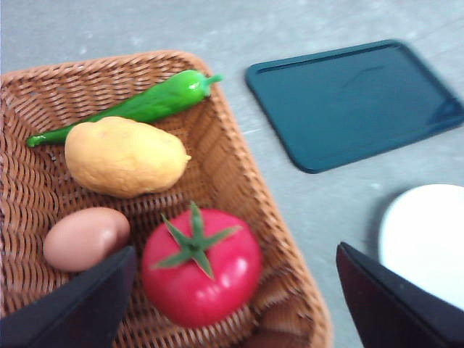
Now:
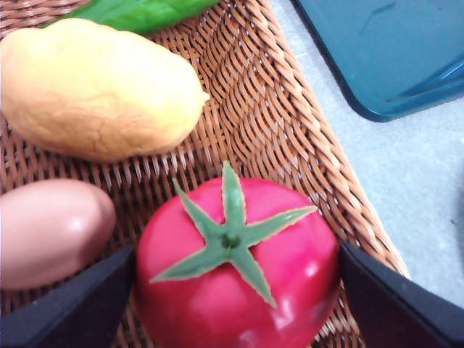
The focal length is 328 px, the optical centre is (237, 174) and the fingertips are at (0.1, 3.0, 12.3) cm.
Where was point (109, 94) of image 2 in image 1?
[131, 157]
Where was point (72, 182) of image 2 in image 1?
[106, 209]
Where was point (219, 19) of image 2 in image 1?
[199, 111]
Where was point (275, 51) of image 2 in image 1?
[229, 132]
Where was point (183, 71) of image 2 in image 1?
[173, 143]
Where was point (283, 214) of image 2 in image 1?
[223, 231]
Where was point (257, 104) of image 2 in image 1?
[221, 162]
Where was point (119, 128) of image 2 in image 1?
[135, 176]
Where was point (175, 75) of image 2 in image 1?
[169, 147]
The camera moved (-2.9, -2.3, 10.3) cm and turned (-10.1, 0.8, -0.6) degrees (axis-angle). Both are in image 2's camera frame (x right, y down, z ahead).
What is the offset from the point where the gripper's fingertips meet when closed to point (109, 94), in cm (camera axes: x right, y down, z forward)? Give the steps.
Same point in image 1: (131, 157)
Lens distortion: small
With the camera's turn undone = (131, 157) rotated by (10.1, -0.8, 0.6) degrees = (124, 96)
Shift in x = 124 - 109 = 15 px
Pixels from centre = 124 - 237 = -113 px
Depth = (focal length * move right - pixels from centre * move ahead) / shift = (328 * (-2.9) - (-113) * 10.3) / 15 = (-951.2 - (-1163.9)) / 15 = 212.7 / 15 = 14.2 cm
Right of the camera = (x - centre x) * depth / focal length = (109 - 237) * 14.2 / 328 = -5.5 cm
Down from the camera = (y - centre y) * depth / focal length = (94 - 174) * 14.2 / 328 = -3.5 cm
Offset = (right, down, depth) - fingertips = (-5.5, -3.5, 14.2) - (0.1, 3.0, 12.3) = (-5.6, -6.5, 1.9) cm
Is that point where the fingertips would close? no
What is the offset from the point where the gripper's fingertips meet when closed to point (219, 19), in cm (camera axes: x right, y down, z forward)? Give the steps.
Same point in image 1: (199, 111)
Lens distortion: small
With the camera's turn undone = (199, 111) rotated by (10.1, -0.8, 0.6) degrees = (193, 48)
Shift in y = 48 - 19 = 29 px
Pixels from centre = 48 - 174 = -126 px
Depth = (focal length * move down - pixels from centre * move ahead) / shift = (328 * (-2.3) - (-126) * 10.3) / 29 = (-754.4 - (-1297.8)) / 29 = 543.4 / 29 = 18.7 cm
Right of the camera = (x - centre x) * depth / focal length = (219 - 237) * 18.7 / 328 = -1.0 cm
Down from the camera = (y - centre y) * depth / focal length = (19 - 174) * 18.7 / 328 = -8.8 cm
Offset = (right, down, depth) - fingertips = (-1.0, -8.8, 18.7) - (0.1, 3.0, 12.3) = (-1.1, -11.8, 6.4) cm
Is that point where the fingertips would close? no
